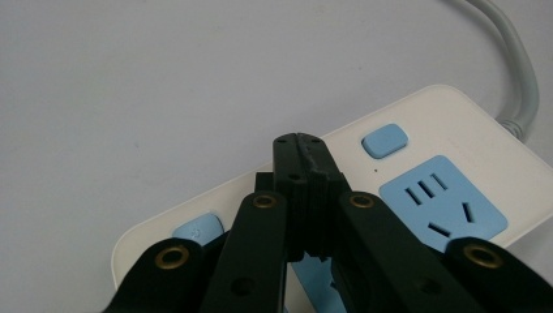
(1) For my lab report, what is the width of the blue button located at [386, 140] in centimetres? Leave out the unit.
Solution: 1.1
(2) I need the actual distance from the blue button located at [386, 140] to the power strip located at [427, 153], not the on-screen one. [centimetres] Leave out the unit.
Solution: 1.7
